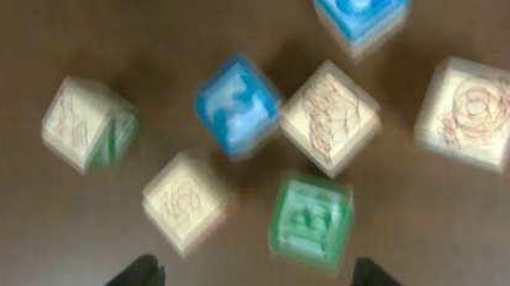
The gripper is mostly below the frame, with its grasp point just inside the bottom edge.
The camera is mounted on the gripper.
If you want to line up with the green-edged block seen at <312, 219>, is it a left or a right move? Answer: right
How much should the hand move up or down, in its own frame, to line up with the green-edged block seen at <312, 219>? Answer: down 3.2 centimeters
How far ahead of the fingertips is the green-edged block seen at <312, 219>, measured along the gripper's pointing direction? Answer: 6.5 centimeters
